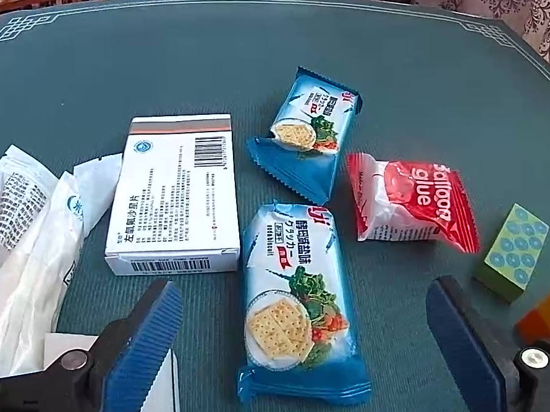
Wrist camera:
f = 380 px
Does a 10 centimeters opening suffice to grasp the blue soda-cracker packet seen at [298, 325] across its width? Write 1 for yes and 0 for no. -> 1
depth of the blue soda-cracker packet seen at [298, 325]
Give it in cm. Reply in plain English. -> The blue soda-cracker packet seen at [298, 325] is at a depth of 14.1 centimeters.
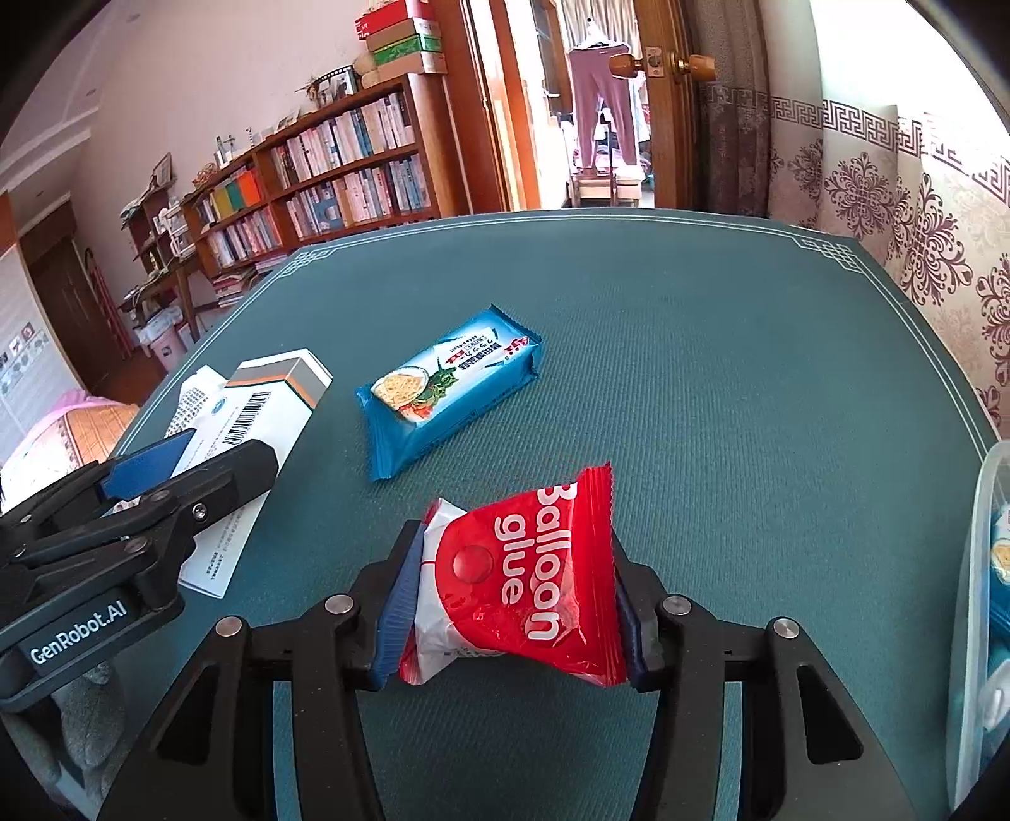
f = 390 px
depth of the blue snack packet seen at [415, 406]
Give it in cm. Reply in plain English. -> The blue snack packet seen at [415, 406] is at a depth of 17.3 centimeters.
